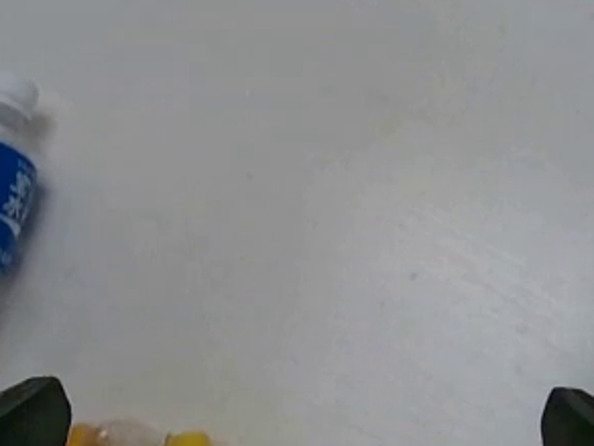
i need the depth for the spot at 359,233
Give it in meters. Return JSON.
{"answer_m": 0.455}
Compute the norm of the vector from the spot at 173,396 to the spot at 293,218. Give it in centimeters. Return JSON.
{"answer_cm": 12.2}
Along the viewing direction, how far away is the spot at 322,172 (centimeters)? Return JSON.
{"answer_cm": 47.4}
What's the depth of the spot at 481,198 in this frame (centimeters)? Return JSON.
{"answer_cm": 44.7}
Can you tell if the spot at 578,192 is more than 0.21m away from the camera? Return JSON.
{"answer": true}
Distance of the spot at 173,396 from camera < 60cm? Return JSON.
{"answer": true}
